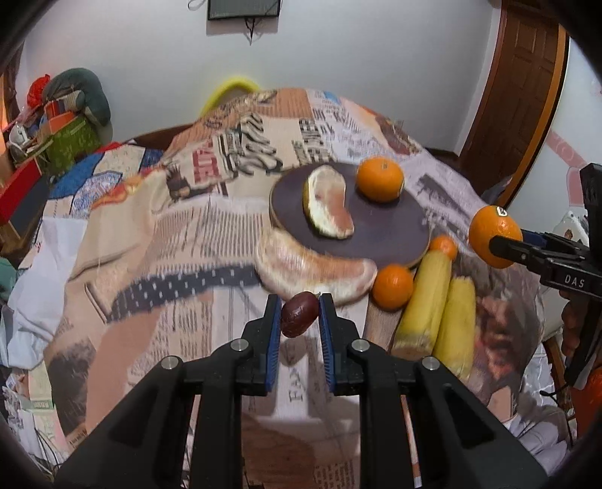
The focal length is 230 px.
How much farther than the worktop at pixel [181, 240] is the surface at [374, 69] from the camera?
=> 1.009 metres
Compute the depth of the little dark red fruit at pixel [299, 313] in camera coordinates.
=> 0.113 metres
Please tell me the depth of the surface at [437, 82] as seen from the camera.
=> 1.319 metres
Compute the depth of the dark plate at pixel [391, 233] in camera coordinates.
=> 0.254 metres
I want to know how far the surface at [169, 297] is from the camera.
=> 0.166 metres
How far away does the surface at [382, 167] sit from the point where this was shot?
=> 0.269 metres
